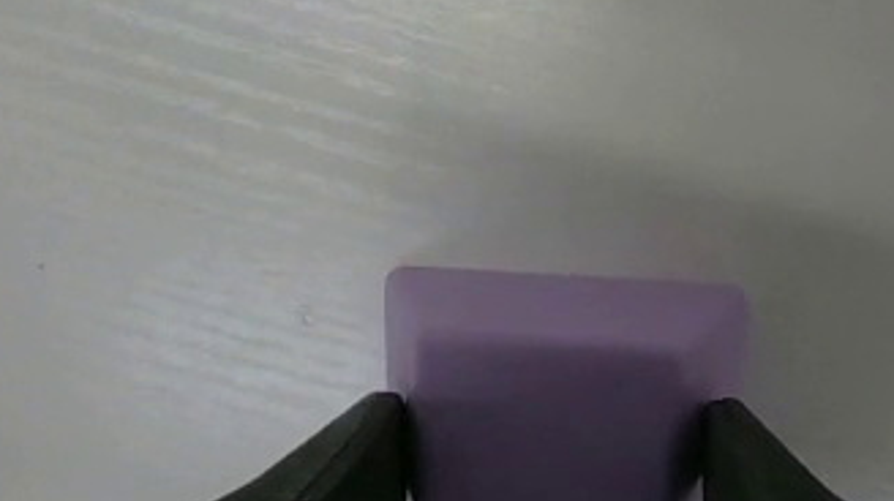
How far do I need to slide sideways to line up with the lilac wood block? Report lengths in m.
0.002 m right
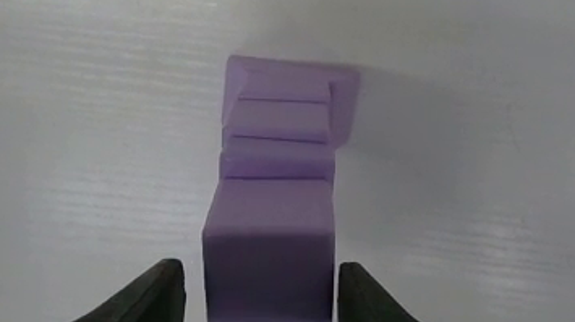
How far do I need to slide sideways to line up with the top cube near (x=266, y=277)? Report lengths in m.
0.002 m right
